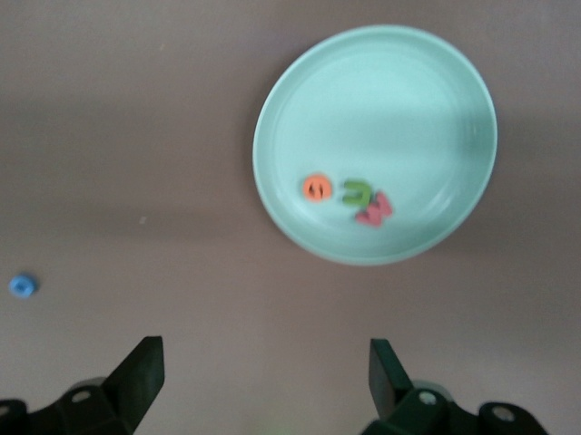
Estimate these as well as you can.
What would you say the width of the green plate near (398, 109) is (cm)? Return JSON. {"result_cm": 20.0}
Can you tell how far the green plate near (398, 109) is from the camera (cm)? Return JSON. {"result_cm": 28.9}
